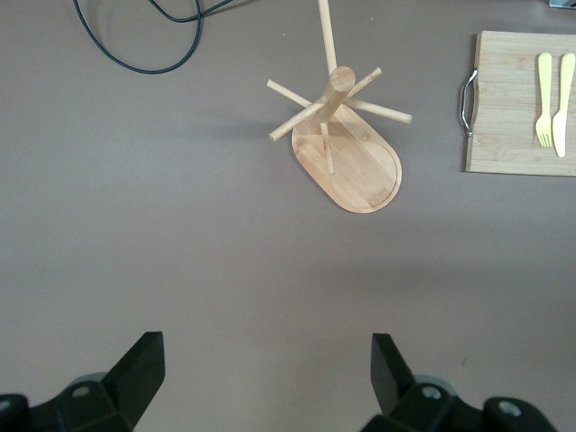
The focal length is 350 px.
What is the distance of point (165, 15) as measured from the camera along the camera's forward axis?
0.608 metres

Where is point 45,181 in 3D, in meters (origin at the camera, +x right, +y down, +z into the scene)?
(-0.436, -0.062, 0.629)

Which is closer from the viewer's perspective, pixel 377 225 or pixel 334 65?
pixel 334 65

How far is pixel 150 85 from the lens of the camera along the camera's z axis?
61.8 cm

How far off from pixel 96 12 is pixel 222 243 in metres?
0.454

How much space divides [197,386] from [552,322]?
2.251ft

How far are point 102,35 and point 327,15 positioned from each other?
45.6cm

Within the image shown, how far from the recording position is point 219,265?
0.645 m

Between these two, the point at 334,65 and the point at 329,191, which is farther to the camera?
the point at 329,191

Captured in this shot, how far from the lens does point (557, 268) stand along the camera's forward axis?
652 millimetres

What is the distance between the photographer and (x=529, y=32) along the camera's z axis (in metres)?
0.616

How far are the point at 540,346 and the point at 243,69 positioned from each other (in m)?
0.758

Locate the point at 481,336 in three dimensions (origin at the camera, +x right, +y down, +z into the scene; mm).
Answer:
(368, 229, 661)

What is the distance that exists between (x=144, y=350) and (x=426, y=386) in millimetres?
100

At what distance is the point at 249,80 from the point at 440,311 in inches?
21.59

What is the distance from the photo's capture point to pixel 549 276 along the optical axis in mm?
653

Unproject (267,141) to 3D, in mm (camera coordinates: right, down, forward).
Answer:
(-37, -132, 628)

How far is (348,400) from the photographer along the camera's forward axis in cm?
66.9

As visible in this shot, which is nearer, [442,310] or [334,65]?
[334,65]

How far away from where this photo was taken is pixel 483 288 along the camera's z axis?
65.3 centimetres

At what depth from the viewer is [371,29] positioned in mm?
615
